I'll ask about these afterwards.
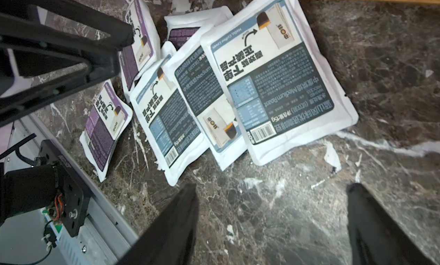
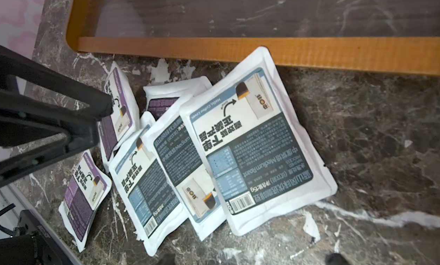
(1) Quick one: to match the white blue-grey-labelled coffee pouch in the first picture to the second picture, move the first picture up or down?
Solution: Down
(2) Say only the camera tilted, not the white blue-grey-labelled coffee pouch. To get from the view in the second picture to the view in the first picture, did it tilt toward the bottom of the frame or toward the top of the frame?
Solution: Toward the bottom of the frame
